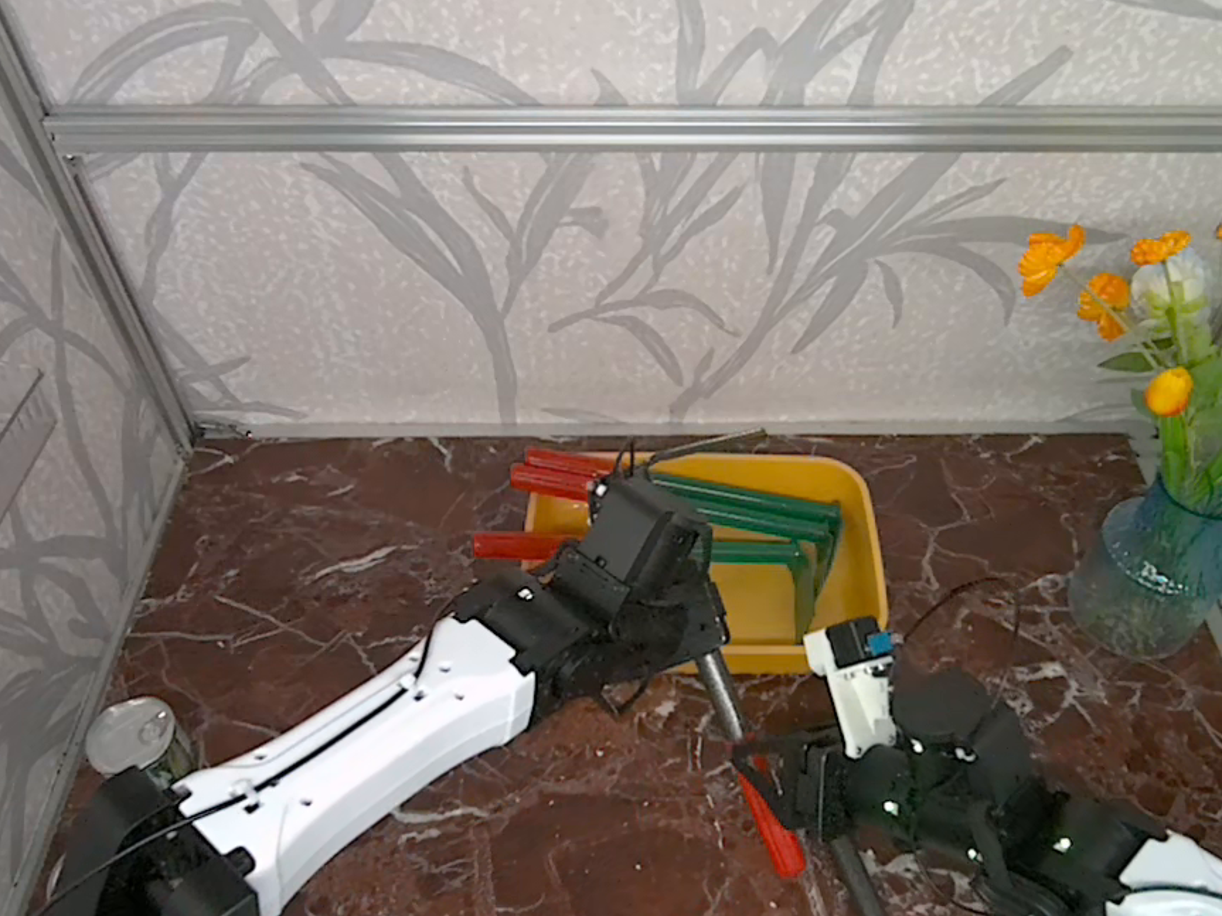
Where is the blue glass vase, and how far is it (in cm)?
(1171, 541), 93.2 cm
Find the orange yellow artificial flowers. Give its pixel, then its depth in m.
(1211, 398), 0.891 m
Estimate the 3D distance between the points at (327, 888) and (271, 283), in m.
0.63
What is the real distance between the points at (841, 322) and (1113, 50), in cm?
36.5
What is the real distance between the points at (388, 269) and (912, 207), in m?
0.55
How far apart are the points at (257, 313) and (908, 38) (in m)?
0.72
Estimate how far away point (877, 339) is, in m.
1.19
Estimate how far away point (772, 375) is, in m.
1.22
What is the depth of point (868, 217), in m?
1.06
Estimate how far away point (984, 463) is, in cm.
121.2
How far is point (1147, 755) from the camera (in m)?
0.97
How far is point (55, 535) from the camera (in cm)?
102.2
